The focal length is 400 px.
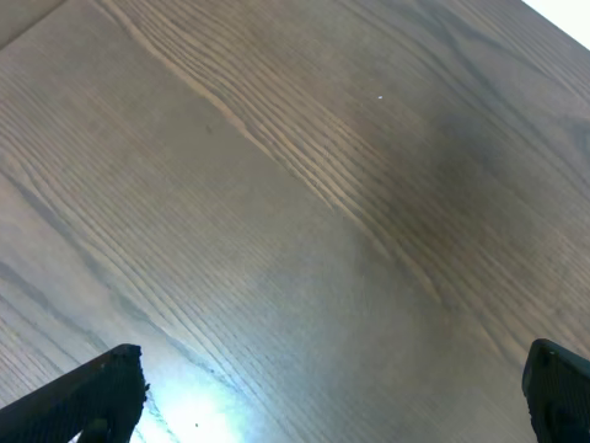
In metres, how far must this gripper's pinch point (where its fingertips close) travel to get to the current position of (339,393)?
0.29

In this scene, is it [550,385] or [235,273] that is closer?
[550,385]

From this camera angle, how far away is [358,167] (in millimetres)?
406

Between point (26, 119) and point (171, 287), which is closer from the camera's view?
point (171, 287)

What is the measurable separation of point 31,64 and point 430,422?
1.745ft

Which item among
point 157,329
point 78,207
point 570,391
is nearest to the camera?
point 570,391

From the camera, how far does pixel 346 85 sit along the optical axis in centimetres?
43.0

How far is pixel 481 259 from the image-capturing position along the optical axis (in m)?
0.38

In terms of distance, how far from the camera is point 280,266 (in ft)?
1.26

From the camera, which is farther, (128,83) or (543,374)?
(128,83)

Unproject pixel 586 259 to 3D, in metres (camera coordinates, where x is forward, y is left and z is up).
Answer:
(0.382, -0.297, -0.038)

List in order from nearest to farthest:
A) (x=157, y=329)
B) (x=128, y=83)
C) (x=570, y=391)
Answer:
1. (x=570, y=391)
2. (x=157, y=329)
3. (x=128, y=83)

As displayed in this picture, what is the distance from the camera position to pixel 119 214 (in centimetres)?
39.6

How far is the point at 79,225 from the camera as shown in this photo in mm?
393

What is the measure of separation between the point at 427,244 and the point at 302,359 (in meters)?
0.16

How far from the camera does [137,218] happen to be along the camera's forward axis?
395mm

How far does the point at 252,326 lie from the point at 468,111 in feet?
1.05

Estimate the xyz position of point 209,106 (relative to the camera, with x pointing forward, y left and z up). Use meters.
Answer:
(0.423, 0.088, 0.120)

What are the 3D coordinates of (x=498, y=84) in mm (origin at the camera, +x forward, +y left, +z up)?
(430, -229, 154)

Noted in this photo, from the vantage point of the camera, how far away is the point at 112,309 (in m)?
0.38

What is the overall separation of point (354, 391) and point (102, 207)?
0.29 meters

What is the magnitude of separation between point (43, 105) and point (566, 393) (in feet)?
1.60

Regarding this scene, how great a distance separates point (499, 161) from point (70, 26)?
48.2 centimetres

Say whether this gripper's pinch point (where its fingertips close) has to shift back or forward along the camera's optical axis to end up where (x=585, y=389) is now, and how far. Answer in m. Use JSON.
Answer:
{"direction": "back", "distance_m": 0.025}

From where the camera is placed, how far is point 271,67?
0.43m

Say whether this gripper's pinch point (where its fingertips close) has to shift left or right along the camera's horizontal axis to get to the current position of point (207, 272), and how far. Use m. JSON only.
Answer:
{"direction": "left", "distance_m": 0.088}

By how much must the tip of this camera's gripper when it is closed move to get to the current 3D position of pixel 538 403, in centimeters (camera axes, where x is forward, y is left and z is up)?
(-0.8, -5.0, -0.8)
